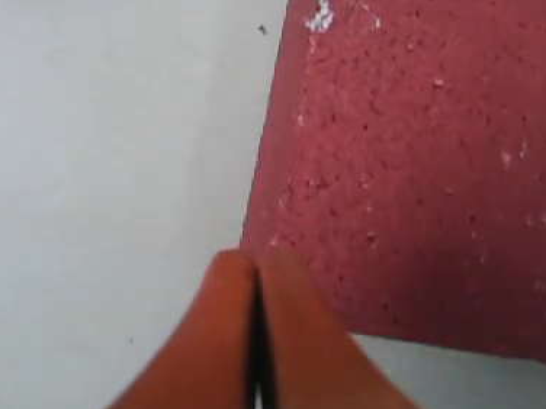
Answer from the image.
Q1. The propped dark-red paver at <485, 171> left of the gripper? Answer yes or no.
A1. no

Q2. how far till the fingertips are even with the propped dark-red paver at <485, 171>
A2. 0.088 meters

